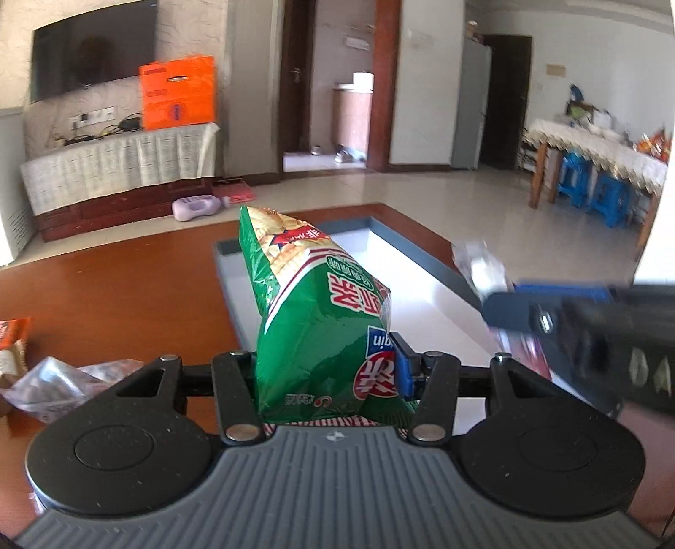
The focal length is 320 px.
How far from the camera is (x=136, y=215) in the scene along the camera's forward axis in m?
1.545

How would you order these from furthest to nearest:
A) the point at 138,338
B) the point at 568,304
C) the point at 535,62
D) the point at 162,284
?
1. the point at 535,62
2. the point at 162,284
3. the point at 138,338
4. the point at 568,304

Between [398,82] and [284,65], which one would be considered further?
[398,82]

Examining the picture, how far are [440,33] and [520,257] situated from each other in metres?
2.218

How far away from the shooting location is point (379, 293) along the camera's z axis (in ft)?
0.430

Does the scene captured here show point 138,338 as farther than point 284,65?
No

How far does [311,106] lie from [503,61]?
2.803m

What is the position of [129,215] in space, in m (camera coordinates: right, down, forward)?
(-1.193, -0.274, 1.525)

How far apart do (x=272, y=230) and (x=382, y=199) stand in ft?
6.461

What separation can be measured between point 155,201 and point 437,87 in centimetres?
253.6

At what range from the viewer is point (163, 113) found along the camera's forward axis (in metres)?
1.369

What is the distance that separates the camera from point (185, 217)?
154.5 cm

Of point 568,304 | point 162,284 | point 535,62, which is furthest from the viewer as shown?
point 535,62

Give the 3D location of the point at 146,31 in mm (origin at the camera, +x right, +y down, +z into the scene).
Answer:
(-1175, -1435, 1273)

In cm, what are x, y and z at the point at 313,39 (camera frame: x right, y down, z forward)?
(-25.0, -248.9, 285.5)

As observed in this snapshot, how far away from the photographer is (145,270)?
0.296 m

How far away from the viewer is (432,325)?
0.239 metres

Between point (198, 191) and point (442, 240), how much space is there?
162.6 centimetres

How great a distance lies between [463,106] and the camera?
8.977 feet

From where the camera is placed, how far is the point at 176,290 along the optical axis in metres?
0.271

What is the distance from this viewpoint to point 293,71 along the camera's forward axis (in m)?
3.027

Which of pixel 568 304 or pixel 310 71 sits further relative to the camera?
pixel 310 71

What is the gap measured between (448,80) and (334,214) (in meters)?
2.853
